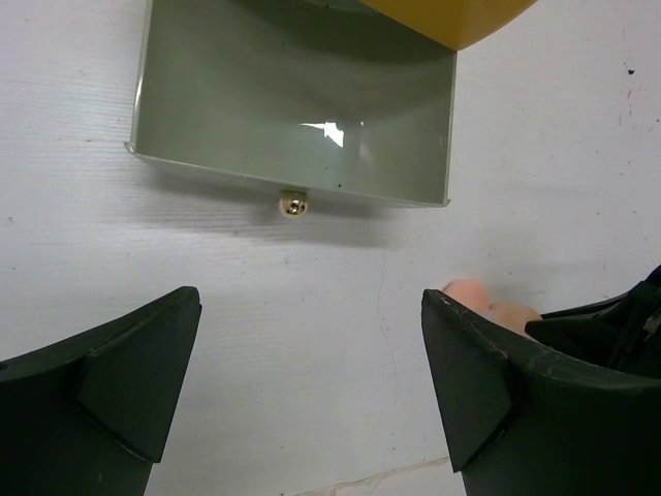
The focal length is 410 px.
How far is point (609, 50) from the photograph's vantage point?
20.27 inches

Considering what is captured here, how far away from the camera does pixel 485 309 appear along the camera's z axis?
41.1 centimetres

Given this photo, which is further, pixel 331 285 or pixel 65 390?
pixel 331 285

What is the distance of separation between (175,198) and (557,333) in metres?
0.34

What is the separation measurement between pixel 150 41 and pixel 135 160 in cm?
9.9

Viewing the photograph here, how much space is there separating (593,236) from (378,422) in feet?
1.16

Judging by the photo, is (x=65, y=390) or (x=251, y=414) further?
(x=251, y=414)

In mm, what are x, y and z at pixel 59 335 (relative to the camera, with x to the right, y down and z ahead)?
(-183, 58, 278)

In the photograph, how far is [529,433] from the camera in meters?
0.07

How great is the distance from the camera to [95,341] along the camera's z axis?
0.304ft

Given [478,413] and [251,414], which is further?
[251,414]

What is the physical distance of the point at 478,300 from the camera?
1.344 feet

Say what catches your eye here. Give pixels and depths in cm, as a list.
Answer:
- brass knob (293, 204): 28.5 cm

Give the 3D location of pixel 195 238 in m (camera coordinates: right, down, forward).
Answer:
(-0.099, -0.011, 0.315)

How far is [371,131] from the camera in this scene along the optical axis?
1.189ft

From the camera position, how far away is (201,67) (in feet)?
0.99

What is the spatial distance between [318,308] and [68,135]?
0.23 metres

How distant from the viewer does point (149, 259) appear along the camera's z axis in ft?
0.99
